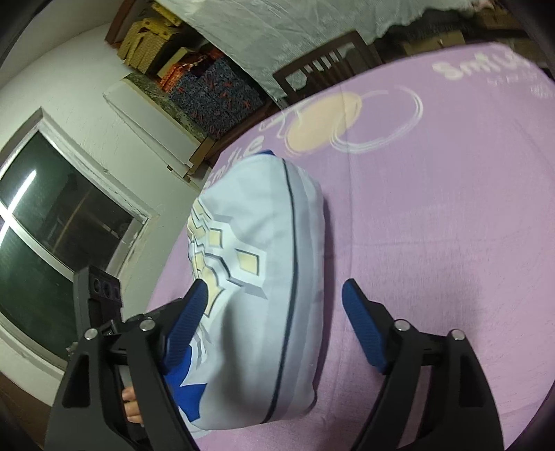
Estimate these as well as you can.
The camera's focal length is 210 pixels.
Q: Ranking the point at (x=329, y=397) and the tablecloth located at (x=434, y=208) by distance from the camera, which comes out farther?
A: The tablecloth located at (x=434, y=208)
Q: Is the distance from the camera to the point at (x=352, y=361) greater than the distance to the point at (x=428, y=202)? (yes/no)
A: No
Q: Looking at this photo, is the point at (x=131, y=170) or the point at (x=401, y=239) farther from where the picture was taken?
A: The point at (x=131, y=170)
